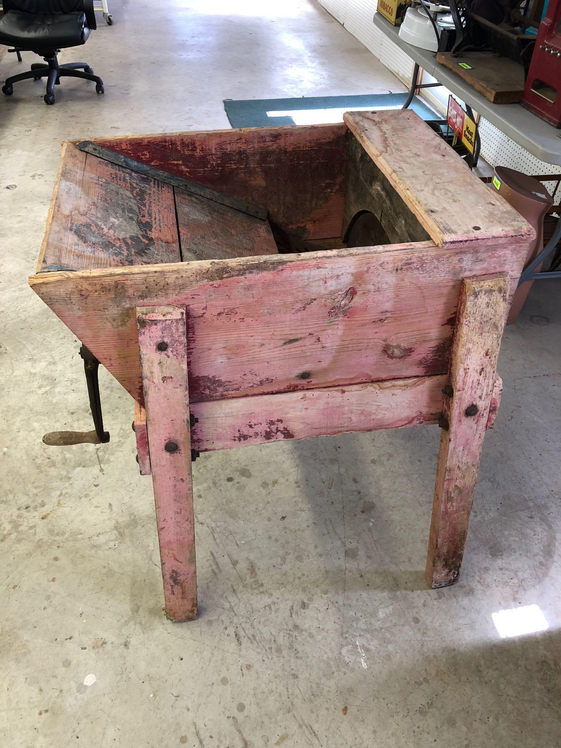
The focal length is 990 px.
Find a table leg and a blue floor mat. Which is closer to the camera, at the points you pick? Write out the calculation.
Table leg: pixel (169, 450), depth: about 175.2 cm
Blue floor mat: pixel (313, 108), depth: about 414.3 cm
Depths: 175.2 < 414.3
Closer: table leg
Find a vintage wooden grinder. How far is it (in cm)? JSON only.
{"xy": [284, 309], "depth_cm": 169.5}
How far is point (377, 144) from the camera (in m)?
1.93
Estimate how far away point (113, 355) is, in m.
1.72
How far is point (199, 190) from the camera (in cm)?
213.2
